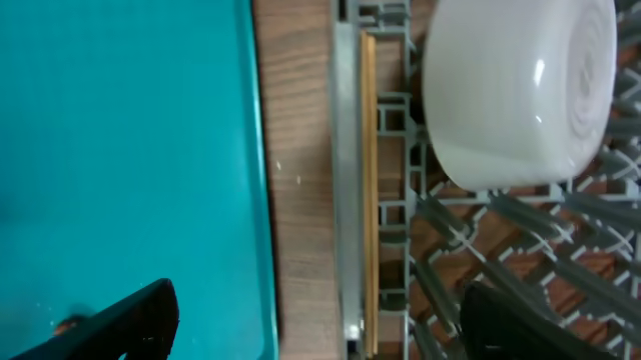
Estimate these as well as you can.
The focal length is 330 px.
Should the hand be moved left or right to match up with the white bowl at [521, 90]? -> right
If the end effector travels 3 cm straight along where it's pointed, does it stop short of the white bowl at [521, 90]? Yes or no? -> yes
